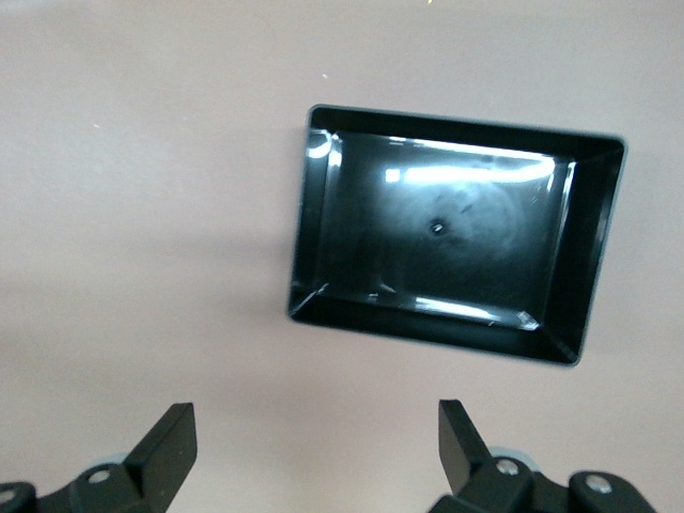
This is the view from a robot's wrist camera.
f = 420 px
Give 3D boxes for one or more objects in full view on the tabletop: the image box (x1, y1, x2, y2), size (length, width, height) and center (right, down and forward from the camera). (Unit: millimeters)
black plastic tray: [289, 106, 625, 363]; [341, 257, 70]; [117, -27, 501] mm

